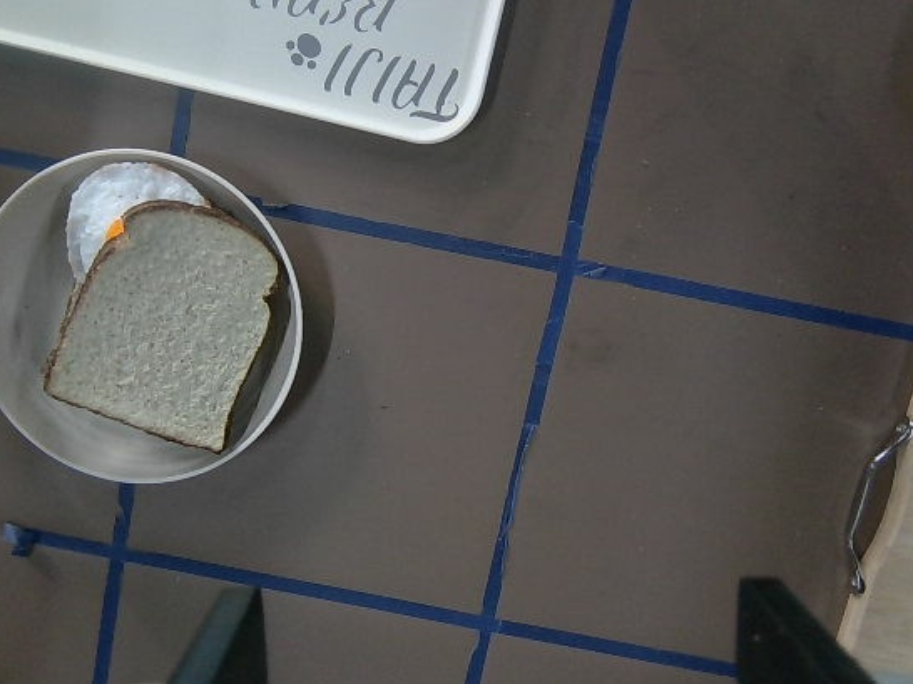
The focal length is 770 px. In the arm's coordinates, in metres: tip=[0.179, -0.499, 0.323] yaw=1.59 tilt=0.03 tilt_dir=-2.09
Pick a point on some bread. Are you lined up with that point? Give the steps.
Bread: pixel (169, 318)
Going straight down, the gripper lands at: (472, 371)
Gap right in the picture ~ -0.179 m
Gap up in the picture ~ 0.038 m
Picture right, in the arm's axes = (cos(yaw), sin(yaw)) = (cos(1.59), sin(1.59)) = (-0.019, 1.000)
Picture up, in the arm's axes = (-sin(yaw), cos(yaw)) = (-1.000, -0.019)
Move = gap right * picture right + gap up * picture up = -0.179 * (-0.019, 1.000) + 0.038 * (-1.000, -0.019) = (-0.035, -0.180) m
New position = tip + move = (0.179, -0.499) + (-0.035, -0.180) = (0.144, -0.679) m
Distance to move = sqrt((-0.035)**2 + (-0.180)**2) = 0.183 m
Lined up (within 0.02 m)? 0.183 >= 0.02, so no
